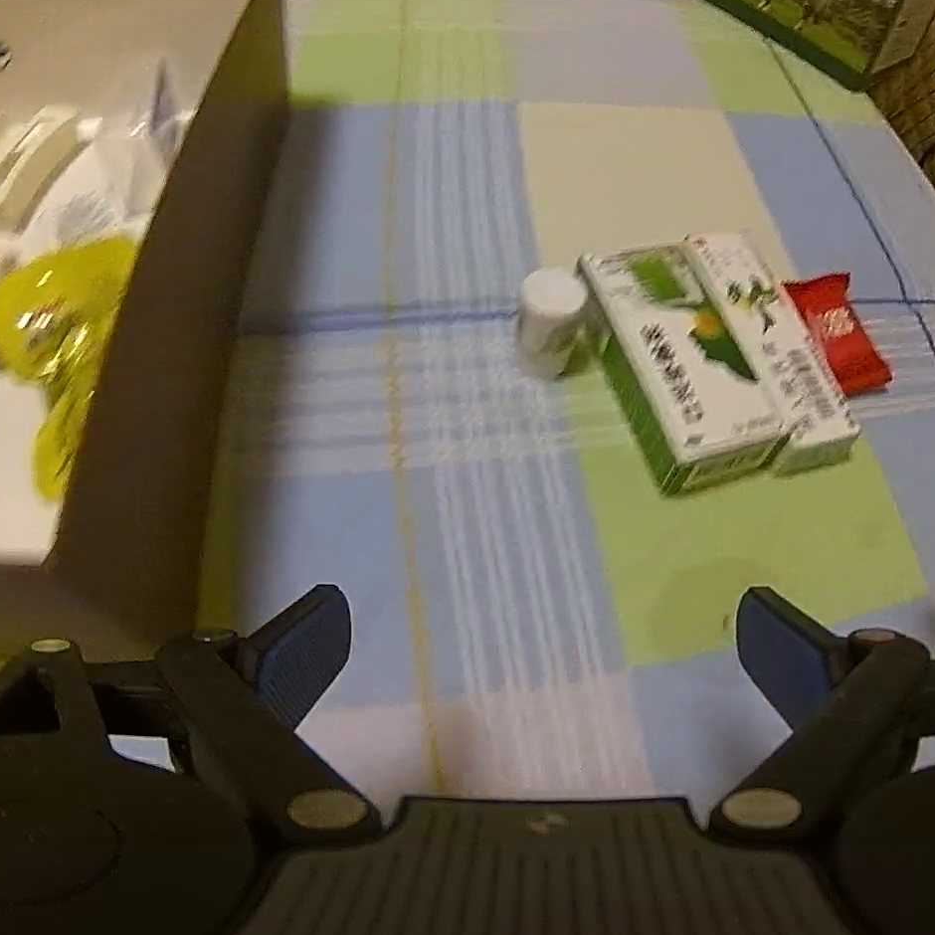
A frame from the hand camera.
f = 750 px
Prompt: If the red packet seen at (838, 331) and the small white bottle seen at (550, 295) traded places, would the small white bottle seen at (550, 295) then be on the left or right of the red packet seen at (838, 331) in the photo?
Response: right

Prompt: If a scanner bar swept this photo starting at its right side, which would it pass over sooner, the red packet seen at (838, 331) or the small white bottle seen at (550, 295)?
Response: the red packet

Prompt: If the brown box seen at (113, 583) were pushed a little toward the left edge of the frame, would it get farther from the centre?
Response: yes

